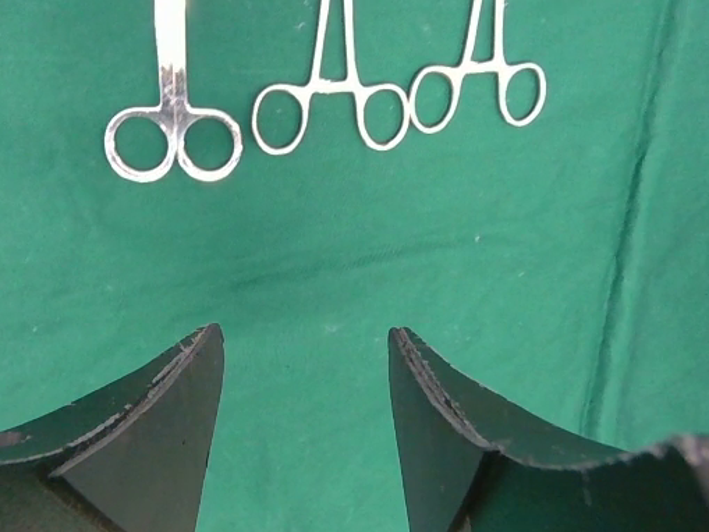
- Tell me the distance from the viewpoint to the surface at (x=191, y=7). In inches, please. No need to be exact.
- 8 in
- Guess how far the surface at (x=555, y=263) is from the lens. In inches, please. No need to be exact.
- 12 in
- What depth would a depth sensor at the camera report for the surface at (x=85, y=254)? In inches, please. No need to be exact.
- 9 in
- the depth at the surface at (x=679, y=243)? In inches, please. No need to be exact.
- 13 in
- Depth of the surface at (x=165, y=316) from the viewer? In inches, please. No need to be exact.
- 10 in
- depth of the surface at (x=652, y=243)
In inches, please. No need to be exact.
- 13 in
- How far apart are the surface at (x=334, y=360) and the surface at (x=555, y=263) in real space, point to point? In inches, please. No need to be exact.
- 5 in
